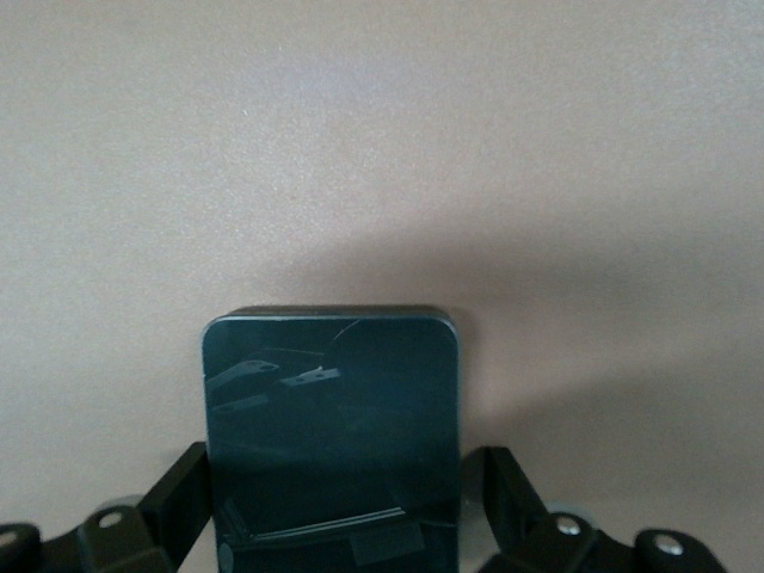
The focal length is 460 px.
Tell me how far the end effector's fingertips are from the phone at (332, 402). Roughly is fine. 4 centimetres.
